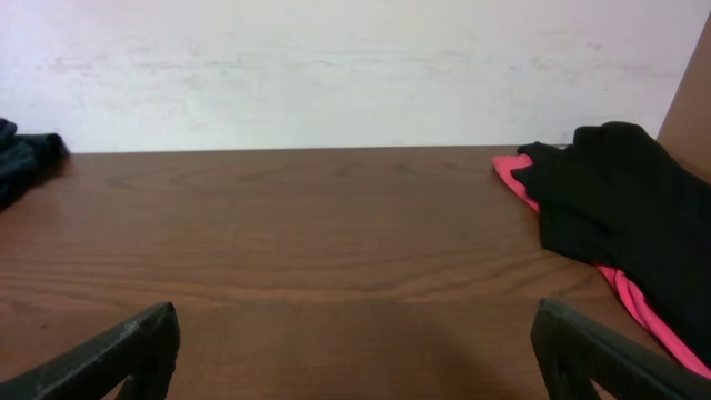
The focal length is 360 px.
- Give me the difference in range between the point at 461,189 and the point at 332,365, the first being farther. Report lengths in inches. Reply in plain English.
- 8.7 inches, approximately.
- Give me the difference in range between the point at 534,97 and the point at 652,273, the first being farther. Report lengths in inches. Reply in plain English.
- 10.1 inches, approximately.
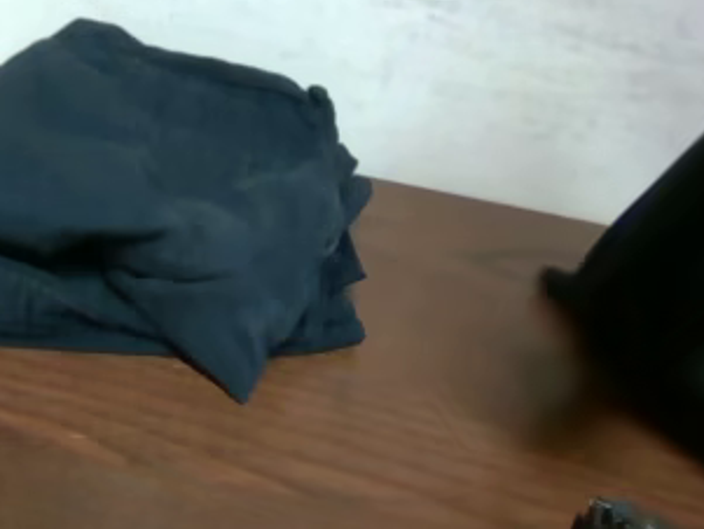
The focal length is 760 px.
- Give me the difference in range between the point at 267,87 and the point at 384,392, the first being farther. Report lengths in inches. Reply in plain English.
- 4.1 inches, approximately.
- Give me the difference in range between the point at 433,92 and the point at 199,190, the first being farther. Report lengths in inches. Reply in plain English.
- 8.8 inches, approximately.
